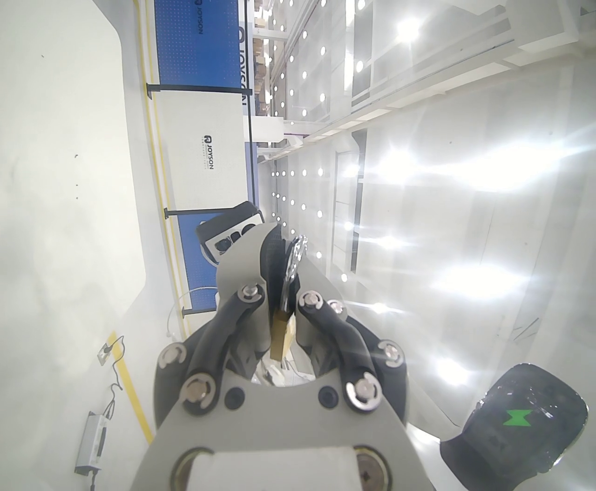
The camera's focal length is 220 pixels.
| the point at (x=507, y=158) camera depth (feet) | 9 |
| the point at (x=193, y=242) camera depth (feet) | 10 |
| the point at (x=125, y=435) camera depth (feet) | 5 |
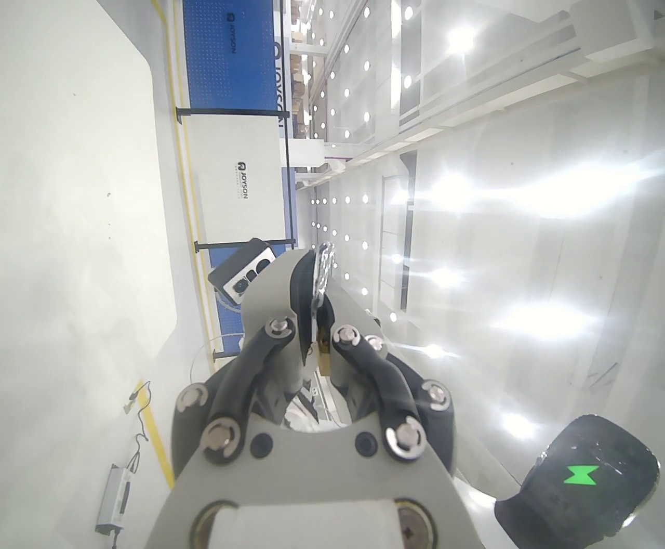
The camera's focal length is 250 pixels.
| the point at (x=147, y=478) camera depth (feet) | 5 |
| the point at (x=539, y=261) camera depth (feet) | 11 |
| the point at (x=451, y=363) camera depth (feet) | 16 |
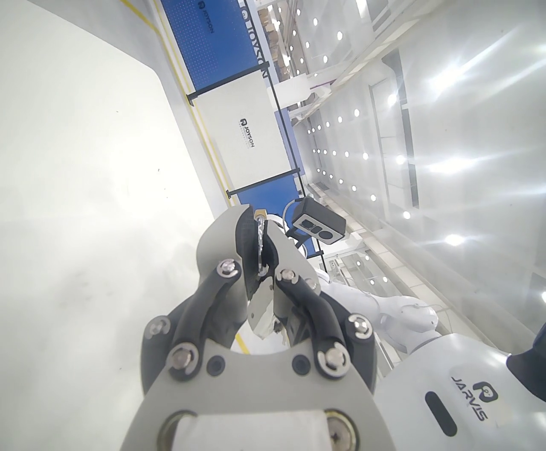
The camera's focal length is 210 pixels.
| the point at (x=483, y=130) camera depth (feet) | 10 |
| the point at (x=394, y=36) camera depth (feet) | 13 |
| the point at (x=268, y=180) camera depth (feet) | 10 |
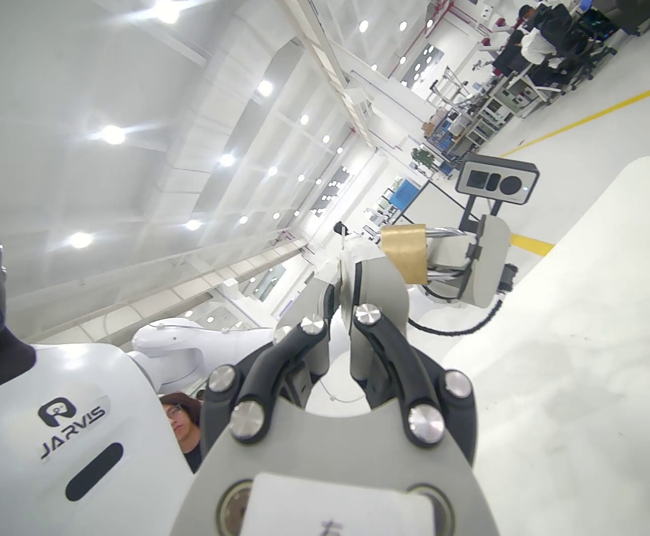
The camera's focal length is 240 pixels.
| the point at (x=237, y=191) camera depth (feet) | 15 |
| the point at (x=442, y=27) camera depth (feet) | 17 |
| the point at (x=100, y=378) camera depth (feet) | 1 |
